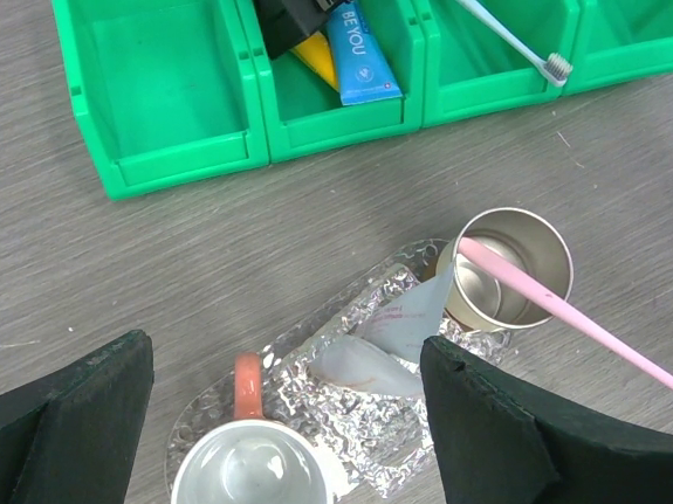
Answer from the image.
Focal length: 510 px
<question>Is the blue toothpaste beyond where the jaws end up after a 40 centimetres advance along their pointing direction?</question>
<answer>No.</answer>
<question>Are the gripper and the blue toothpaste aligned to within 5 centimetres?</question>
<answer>No.</answer>
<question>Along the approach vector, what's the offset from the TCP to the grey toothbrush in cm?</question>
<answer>27.7</answer>
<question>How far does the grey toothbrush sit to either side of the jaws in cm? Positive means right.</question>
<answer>19.5</answer>
